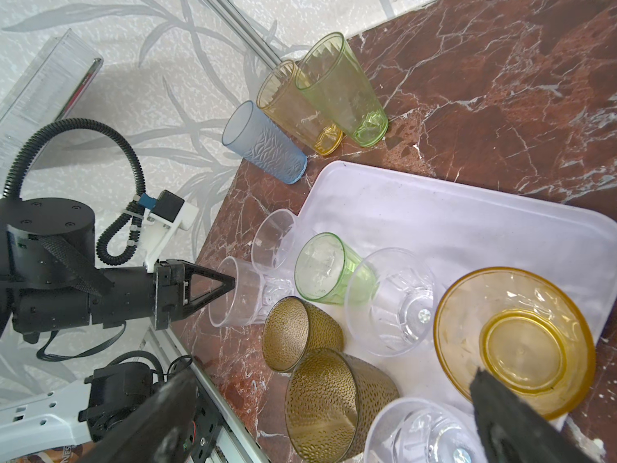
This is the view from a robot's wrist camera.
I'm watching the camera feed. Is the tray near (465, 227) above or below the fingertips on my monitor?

Above

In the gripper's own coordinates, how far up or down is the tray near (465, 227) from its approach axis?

Down: 47 millimetres

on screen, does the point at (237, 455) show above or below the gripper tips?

Below

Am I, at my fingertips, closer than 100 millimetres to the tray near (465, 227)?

No

